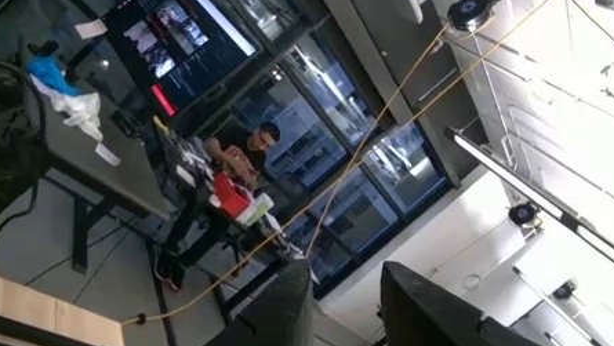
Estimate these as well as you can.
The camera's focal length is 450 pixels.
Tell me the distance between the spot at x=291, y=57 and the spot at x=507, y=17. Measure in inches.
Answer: ~63.2 in
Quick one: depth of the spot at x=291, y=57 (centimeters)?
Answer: ~364.2 cm
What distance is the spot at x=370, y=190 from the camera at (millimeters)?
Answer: ~4607 mm
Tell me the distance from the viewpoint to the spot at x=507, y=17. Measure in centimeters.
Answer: ~319.4 cm
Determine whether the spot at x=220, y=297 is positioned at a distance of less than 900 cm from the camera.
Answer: Yep
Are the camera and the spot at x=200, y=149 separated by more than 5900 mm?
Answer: Nope
